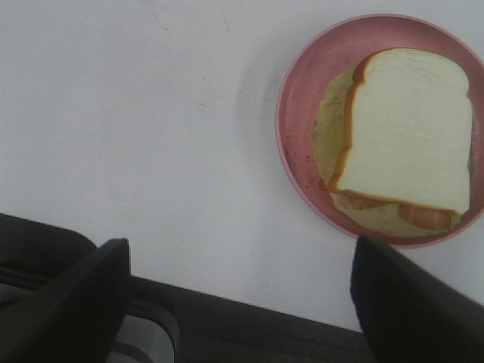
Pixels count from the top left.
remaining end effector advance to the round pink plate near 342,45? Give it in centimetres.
27.2
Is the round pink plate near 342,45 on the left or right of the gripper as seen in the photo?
right
